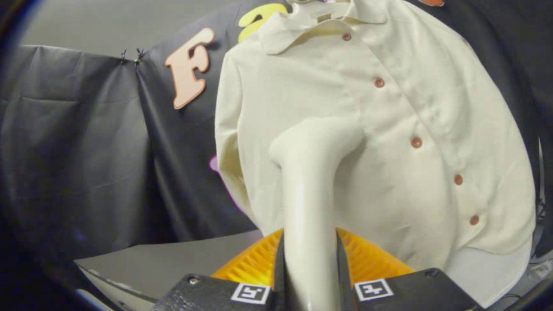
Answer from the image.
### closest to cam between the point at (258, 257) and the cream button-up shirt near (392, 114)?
The point at (258, 257).

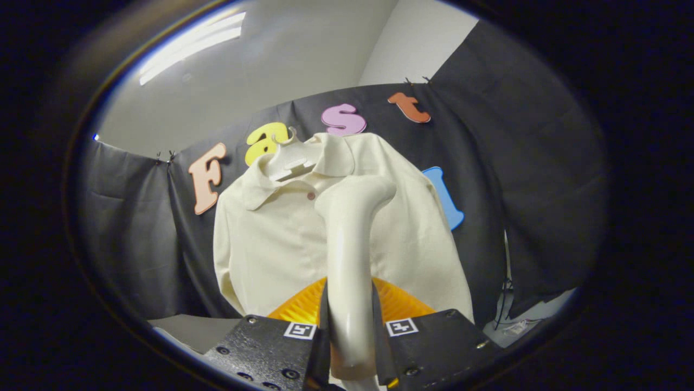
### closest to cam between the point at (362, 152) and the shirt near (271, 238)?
The shirt near (271, 238).

